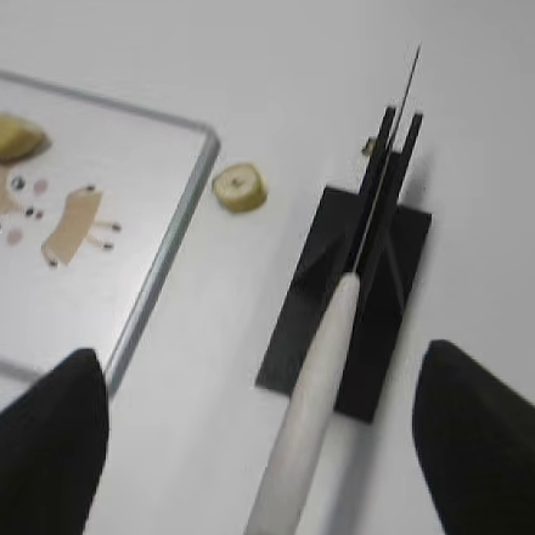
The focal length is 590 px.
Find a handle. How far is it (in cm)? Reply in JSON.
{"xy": [287, 477], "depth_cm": 22.0}
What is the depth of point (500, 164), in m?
0.436
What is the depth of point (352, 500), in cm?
36.2
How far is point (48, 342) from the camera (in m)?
0.395
